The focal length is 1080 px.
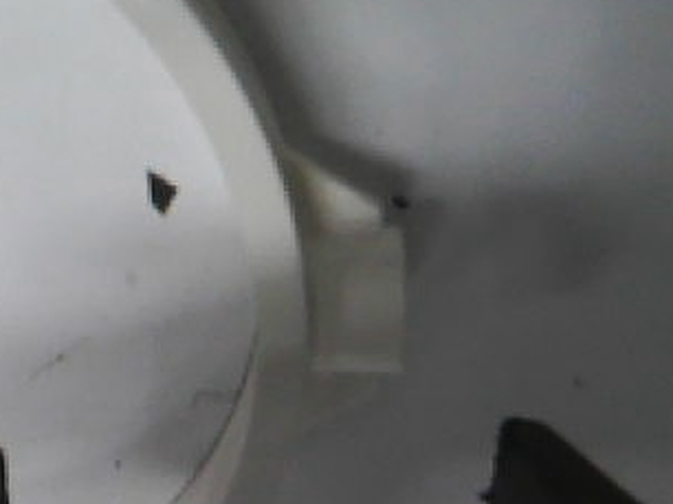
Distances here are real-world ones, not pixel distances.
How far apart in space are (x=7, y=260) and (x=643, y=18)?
0.09 meters

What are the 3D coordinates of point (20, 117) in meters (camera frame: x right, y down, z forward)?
(-0.042, -0.018, 0.140)

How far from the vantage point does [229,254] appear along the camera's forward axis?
0.15m

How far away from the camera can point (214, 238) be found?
146 millimetres

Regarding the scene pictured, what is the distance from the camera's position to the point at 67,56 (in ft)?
0.45

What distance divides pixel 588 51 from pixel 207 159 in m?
0.05

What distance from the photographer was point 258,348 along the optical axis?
141 millimetres

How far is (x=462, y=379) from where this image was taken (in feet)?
0.51

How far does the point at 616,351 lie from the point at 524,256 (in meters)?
0.02

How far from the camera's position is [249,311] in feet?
0.49

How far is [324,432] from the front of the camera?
15.6 cm

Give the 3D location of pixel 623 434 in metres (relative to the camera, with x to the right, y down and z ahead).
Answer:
(0.040, 0.026, 0.159)

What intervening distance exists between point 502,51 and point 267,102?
0.101 feet

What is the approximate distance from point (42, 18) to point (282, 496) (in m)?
0.07

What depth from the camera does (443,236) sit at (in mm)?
148

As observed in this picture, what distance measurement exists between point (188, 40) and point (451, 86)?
0.118ft

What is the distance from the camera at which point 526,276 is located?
151 mm

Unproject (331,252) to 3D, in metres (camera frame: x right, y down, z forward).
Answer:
(-0.001, 0.000, 0.144)
